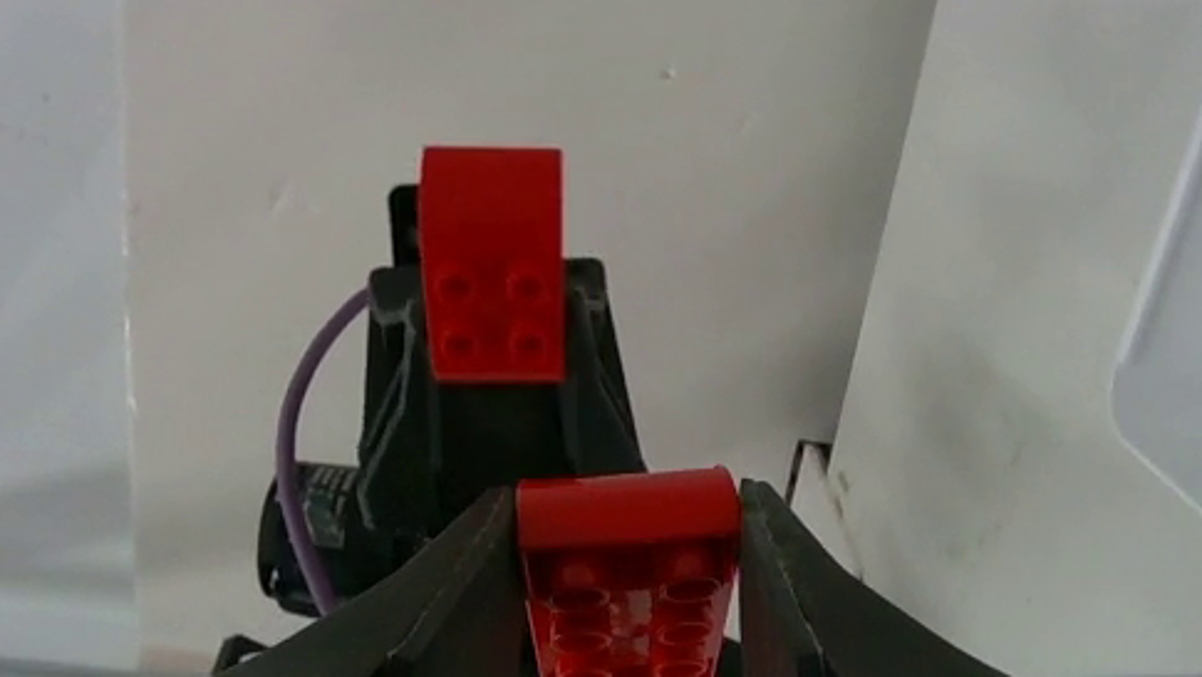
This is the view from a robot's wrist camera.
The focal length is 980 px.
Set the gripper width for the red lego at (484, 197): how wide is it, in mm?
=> 32 millimeters
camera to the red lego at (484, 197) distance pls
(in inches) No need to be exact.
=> 9 inches
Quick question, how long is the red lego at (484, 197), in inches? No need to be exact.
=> 2 inches
